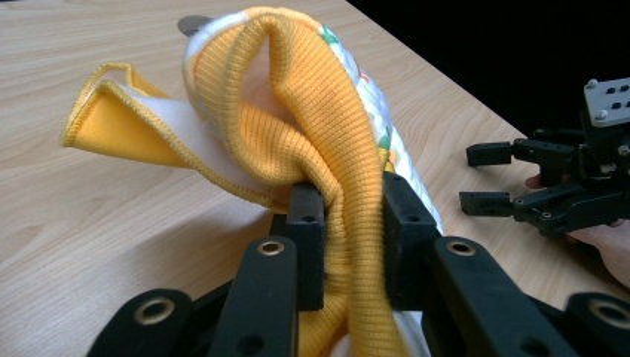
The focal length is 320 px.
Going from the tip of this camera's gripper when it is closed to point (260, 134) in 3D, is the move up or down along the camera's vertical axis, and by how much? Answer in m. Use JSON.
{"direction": "up", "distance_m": 0.020}

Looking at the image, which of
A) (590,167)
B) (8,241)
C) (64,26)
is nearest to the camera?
(8,241)

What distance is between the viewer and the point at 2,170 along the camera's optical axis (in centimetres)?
20.2

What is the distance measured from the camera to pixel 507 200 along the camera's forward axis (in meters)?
0.262

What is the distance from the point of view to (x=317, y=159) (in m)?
0.088

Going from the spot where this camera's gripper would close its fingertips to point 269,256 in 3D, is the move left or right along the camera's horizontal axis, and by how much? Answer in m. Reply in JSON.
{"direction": "left", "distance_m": 0.019}

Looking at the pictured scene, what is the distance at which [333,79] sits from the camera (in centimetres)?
8.3

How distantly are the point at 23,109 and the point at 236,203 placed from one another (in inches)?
6.60

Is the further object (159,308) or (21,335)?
(21,335)

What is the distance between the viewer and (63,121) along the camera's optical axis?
0.768 feet

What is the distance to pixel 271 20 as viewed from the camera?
2.89 inches

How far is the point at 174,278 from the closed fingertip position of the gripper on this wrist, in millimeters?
134

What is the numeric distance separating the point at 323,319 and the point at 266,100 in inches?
2.42

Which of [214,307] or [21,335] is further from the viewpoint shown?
[21,335]

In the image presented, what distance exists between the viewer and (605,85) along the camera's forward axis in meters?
0.229

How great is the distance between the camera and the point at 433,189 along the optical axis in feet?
0.988

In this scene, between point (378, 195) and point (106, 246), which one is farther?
point (106, 246)

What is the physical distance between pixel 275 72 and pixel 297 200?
0.107 ft

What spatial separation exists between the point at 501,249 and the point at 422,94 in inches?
8.00

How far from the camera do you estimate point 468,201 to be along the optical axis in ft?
0.913

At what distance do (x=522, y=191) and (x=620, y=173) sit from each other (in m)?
0.112

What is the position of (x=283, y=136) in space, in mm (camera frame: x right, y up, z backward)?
(-9, 12, -87)

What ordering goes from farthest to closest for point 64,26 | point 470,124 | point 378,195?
point 470,124 > point 64,26 > point 378,195

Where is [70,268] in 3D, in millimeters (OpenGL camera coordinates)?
(-138, -51, -181)

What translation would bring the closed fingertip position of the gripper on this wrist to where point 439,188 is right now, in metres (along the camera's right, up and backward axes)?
(0.107, -0.001, -0.191)

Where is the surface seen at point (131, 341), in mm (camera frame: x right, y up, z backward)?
(-28, -25, -48)

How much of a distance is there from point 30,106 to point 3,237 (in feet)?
0.347
